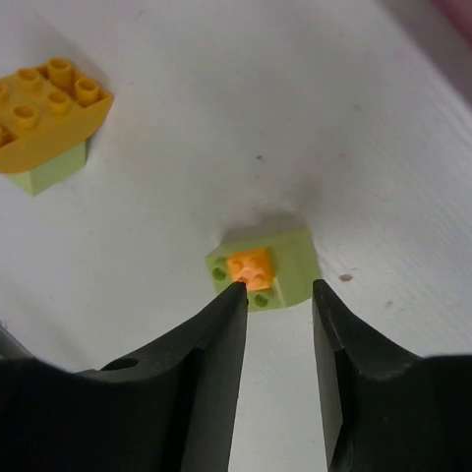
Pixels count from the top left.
- If a robot correctly reported which side of the small orange brick at (x=250, y=267) the lime green brick at (x=33, y=181) is on, what did it report, left or right?
- left
- If I want to set a napkin beside the small orange brick at (x=250, y=267) on the side away from the lime green brick at (x=33, y=181), which side of the small orange brick at (x=250, y=267) is that in the image, right or left?
- right
